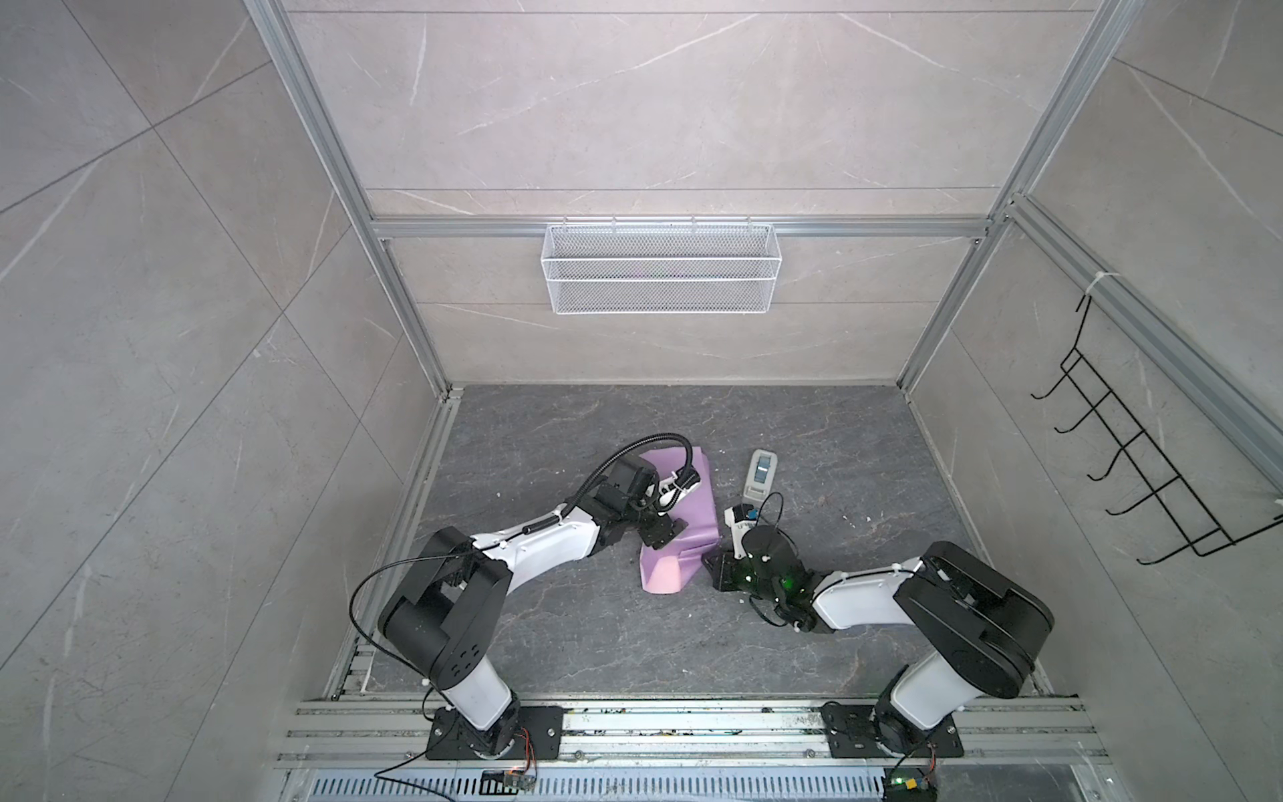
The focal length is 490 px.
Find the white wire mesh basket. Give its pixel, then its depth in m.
(735, 272), 0.903 m
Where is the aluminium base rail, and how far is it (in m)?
(611, 748), 0.741 m
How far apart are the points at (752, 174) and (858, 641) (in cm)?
84.4
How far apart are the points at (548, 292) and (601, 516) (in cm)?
47.3
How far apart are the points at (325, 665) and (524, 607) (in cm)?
35.8
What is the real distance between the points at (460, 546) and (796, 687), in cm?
61.2
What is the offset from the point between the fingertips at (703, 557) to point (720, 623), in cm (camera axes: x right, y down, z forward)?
2.4, 10.2, -5.6
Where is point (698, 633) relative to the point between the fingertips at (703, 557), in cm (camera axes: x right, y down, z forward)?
-1.6, 11.5, -6.7
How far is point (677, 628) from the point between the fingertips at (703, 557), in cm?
13.6
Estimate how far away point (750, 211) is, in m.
0.928
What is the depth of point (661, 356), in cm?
119.6
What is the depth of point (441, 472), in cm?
106.6
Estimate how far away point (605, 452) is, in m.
1.101
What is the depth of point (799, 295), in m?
1.059
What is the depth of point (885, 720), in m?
0.664
